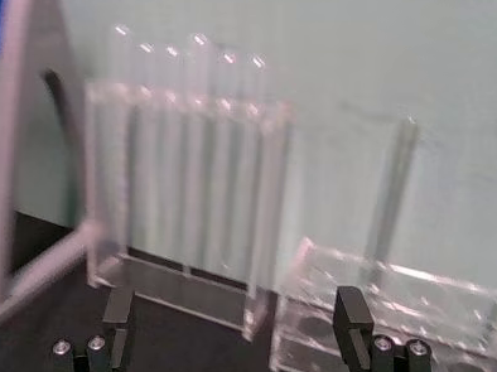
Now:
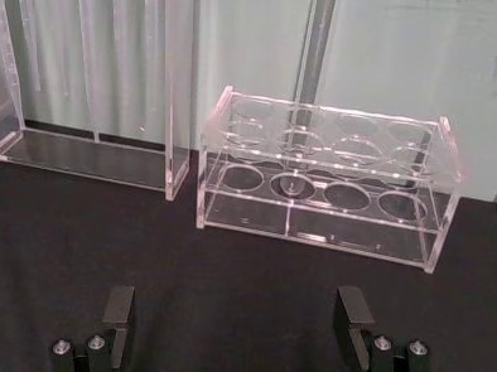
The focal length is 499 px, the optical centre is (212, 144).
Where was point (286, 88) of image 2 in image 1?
[361, 247]
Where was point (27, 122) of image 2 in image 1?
[128, 251]
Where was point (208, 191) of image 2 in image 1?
[284, 336]
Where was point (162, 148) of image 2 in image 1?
[243, 287]
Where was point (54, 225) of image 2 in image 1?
[144, 351]
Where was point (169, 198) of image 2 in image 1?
[248, 338]
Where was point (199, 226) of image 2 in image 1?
[273, 369]
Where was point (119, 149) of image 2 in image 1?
[205, 285]
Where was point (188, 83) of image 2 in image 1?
[271, 233]
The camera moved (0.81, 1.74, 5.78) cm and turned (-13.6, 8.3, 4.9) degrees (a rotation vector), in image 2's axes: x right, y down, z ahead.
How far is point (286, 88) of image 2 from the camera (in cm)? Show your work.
Same point in image 1: (361, 247)
Lens distortion: small
Without the rotation = (361, 247) rotated by (13.6, -8.3, -4.9) degrees = (286, 116)
Parallax in y = 116 - 88 = 28 px
Pixels from centre = 116 - 144 = -28 px
Depth = (focal length · move down - pixels from centre · move ahead) / parallax = (499 · 1.74 - (-28) · 5.78) / 28 = (868.26 - (-161.84)) / 28 = 1030.1 / 28 = 36.8 cm
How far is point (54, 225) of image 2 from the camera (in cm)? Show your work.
Same point in image 1: (144, 351)
Lens distortion: small
Without the rotation = (144, 351) rotated by (13.6, -8.3, -4.9) degrees = (88, 234)
Parallax in x = 88 - 54 = 34 px
Pixels from centre = 88 - 212 = -124 px
Depth = (focal length · move right - pixels from centre · move ahead) / parallax = (499 · 0.81 - (-124) · 5.78) / 34 = (404.19 - (-716.72)) / 34 = 1120.91 / 34 = 33.0 cm
